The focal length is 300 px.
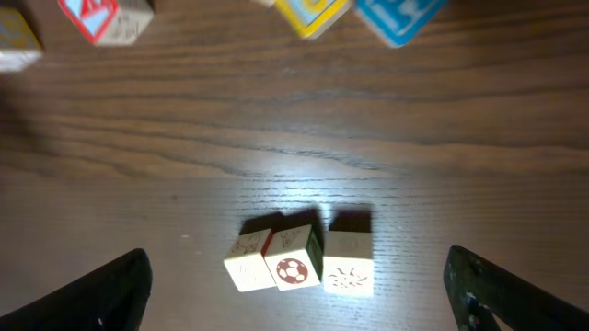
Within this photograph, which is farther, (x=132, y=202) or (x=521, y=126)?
(x=132, y=202)

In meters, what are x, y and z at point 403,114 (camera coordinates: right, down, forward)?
(0.066, -0.029, 0.176)

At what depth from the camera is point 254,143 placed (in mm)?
202

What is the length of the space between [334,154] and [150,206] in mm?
154

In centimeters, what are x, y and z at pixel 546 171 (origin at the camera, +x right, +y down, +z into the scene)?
(14.7, 0.4, 17.1)

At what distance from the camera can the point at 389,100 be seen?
0.175m

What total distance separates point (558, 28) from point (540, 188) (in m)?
0.088

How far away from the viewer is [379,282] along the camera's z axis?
8.72 inches

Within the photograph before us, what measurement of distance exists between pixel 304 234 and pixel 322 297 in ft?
0.225

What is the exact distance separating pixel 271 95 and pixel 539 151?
0.159m

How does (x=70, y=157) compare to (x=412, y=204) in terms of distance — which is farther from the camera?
(x=70, y=157)

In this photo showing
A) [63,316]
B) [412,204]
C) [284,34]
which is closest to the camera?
[63,316]

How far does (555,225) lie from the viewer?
18.1 centimetres

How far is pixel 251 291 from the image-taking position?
25.1 centimetres

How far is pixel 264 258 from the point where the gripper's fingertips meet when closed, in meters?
0.108

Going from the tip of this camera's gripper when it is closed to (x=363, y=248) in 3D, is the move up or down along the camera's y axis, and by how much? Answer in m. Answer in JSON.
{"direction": "down", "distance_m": 0.019}

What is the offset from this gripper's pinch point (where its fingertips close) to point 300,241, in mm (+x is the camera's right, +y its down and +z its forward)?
(6, 16, 104)

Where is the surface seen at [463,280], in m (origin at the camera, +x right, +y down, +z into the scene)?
(0.048, 0.032, 0.082)

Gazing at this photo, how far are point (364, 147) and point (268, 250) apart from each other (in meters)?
0.094

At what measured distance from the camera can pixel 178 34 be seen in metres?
0.187

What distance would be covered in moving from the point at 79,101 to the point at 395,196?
236 millimetres

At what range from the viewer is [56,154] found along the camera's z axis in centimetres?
24.2

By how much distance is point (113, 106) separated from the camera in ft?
0.704

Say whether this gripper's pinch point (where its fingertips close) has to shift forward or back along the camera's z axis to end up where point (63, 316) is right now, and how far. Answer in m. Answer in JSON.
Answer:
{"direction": "back", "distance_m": 0.031}

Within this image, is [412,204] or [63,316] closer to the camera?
[63,316]

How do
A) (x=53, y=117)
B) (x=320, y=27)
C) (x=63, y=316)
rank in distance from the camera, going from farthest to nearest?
(x=53, y=117)
(x=320, y=27)
(x=63, y=316)

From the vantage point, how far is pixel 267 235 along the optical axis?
0.707 ft
